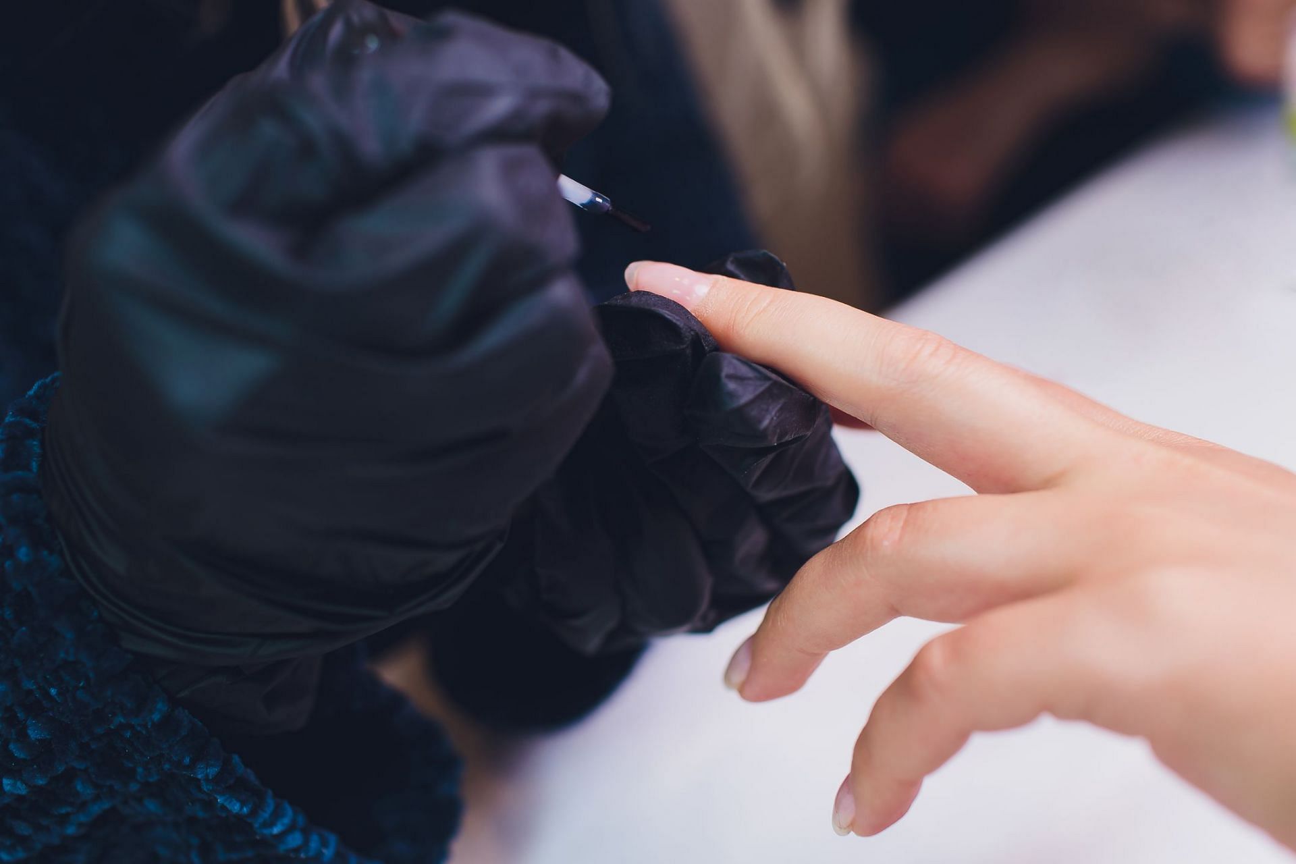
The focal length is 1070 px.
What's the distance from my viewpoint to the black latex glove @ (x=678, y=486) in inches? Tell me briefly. Approximately 8.0 inches.
